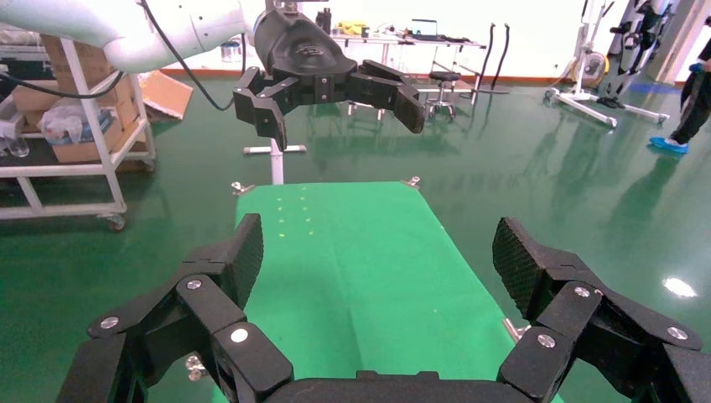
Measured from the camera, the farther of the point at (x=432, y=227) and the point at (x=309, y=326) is the point at (x=432, y=227).
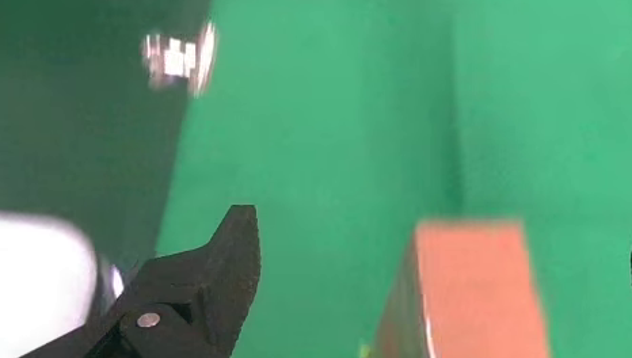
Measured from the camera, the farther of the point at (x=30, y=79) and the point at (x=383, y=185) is the point at (x=30, y=79).
